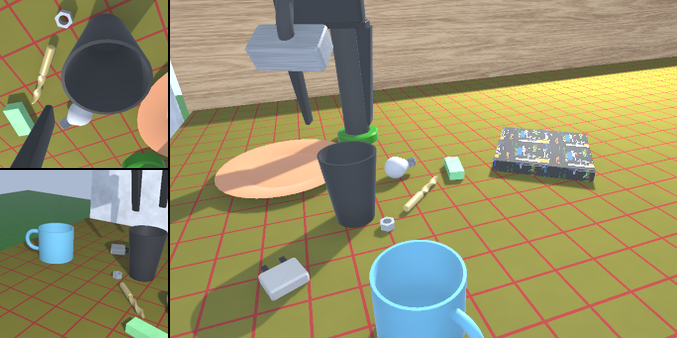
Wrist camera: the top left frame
Distance between end-effector fingertips and the bulb? It measures 172 mm.
How far forward along the tool axis does the cup sit relative to the gripper's fingertips? That'd be 111 mm.
Tell me the along-axis distance from the gripper's tips to the block located at [19, 118]. Around 142 mm to go.
how much to move the arm left or right and up or down so it lines up with the block located at [19, 118] Needs 141 mm to the left and 136 mm down to point at the block located at [19, 118].
Find the left/right offset of the cup relative to the tips of the gripper. Roughly 2 mm to the left for the cup.
